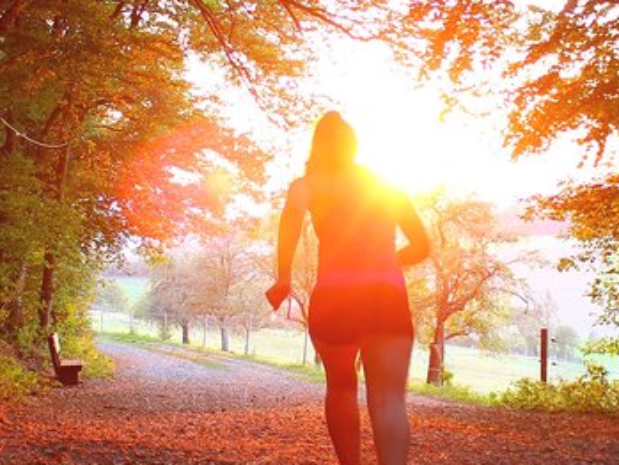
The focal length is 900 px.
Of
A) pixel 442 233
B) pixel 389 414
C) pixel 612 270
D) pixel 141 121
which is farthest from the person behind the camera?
pixel 442 233

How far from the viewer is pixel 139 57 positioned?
15.1 m

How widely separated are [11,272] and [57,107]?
19.2ft

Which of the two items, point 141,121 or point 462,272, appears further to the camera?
point 462,272

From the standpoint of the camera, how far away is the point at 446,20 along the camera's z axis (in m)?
9.60

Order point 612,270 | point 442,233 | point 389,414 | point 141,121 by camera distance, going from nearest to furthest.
point 389,414, point 612,270, point 141,121, point 442,233

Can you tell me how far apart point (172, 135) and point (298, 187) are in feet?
59.3

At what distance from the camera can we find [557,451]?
7.65m

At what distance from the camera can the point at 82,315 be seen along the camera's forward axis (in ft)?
79.1

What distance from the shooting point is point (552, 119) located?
10262mm

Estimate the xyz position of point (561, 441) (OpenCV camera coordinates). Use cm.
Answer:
(243, 201, 861)

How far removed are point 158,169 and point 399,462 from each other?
64.9 ft

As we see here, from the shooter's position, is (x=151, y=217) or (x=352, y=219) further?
(x=151, y=217)

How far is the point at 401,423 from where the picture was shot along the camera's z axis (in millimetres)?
3896

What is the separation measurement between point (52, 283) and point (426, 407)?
34.5ft

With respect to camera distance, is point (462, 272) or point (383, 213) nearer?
point (383, 213)

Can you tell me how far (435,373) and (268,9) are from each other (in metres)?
16.4

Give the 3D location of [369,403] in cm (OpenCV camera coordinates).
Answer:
(27, 76, 396)

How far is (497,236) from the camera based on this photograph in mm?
28065

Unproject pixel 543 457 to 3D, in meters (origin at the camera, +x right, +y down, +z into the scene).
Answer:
(1.91, 1.83, 7.27)

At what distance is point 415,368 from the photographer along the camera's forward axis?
51484mm

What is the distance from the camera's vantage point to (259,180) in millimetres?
23210

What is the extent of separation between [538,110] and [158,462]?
20.2 feet
